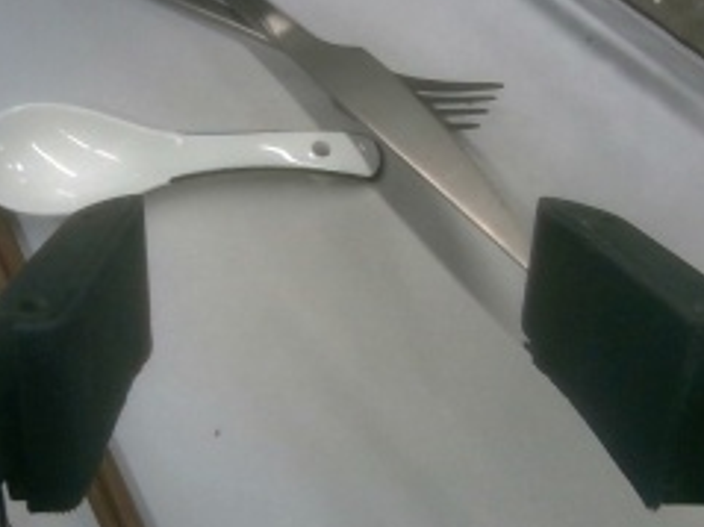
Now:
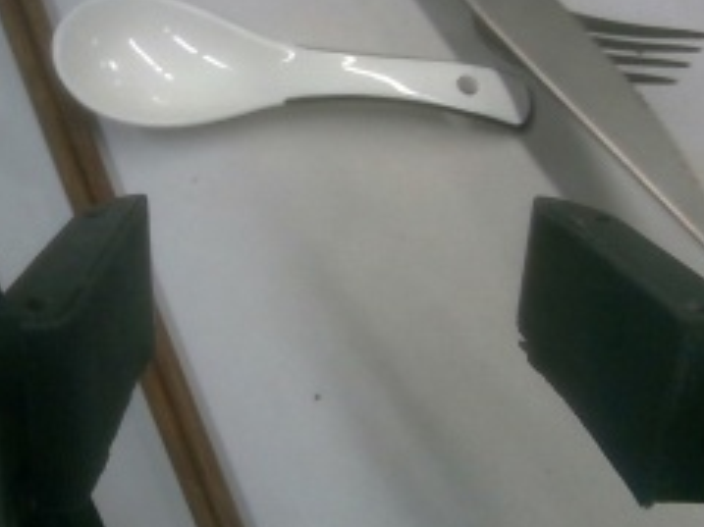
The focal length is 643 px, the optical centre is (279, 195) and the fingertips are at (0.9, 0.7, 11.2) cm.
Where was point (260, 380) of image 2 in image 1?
[168, 425]
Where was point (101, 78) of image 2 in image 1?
[9, 178]
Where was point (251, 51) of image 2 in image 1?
[141, 142]
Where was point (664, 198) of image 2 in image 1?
[477, 223]
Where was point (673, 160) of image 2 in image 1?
[486, 190]
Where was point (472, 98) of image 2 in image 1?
[327, 159]
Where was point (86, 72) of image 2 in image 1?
out of view
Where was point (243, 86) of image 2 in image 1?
[134, 172]
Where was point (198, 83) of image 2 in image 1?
[95, 174]
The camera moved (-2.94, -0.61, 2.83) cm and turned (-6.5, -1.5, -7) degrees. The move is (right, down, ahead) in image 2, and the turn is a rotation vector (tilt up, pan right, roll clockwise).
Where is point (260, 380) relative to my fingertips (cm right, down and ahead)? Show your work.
In image 1: (168, 425)
Lens distortion: small
Without the rotation = (168, 425) rotated by (6.5, 1.5, 7) degrees = (167, 331)
Shift in x = 167 - 260 = -93 px
Pixels from centre = 167 - 279 = -112 px
Depth = (focal length * move right - pixels from centre * move ahead) / shift = (643 * (-2.94) - (-112) * 2.83) / (-93) = (-1890.42 - (-316.96)) / (-93) = -1573.46 / (-93) = 16.9 cm
Right of the camera = (x - centre x) * depth / focal length = (260 - 279) * 16.9 / 643 = -0.5 cm
Down from the camera = (y - centre y) * depth / focal length = (380 - 195) * 16.9 / 643 = 4.9 cm
From the fingertips = (right, down, depth) - fingertips = (-0.5, 4.9, 16.9) - (0.9, 0.7, 11.2) = (-1.4, 4.2, 5.7) cm
Between the fingers? no
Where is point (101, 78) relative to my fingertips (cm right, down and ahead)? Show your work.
In image 1: (9, 178)
Lens distortion: small
Without the rotation = (9, 178) rotated by (6.5, 1.5, 7) degrees = (34, 73)
Shift in x = 34 - 101 = -67 px
Pixels from centre = 34 - 279 = -245 px
Depth = (focal length * move right - pixels from centre * move ahead) / shift = (643 * (-2.94) - (-245) * 2.83) / (-67) = (-1890.42 - (-693.35)) / (-67) = -1197.07 / (-67) = 17.9 cm
Right of the camera = (x - centre x) * depth / focal length = (101 - 279) * 17.9 / 643 = -5.0 cm
Down from the camera = (y - centre y) * depth / focal length = (78 - 195) * 17.9 / 643 = -3.3 cm
From the fingertips = (right, down, depth) - fingertips = (-5.0, -3.3, 17.9) - (0.9, 0.7, 11.2) = (-5.9, -4.0, 6.7) cm
Between the fingers? no
